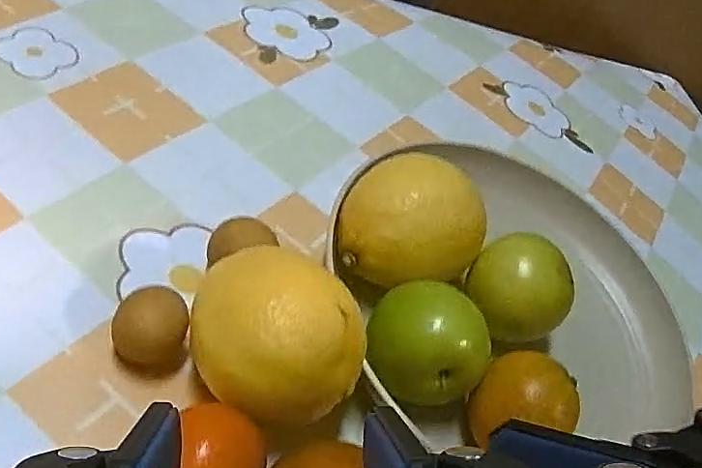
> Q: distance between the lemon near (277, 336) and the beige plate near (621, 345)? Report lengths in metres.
Just about 0.210 metres.
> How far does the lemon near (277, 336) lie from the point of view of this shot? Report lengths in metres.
I'd estimate 0.216 metres.
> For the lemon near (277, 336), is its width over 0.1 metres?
No
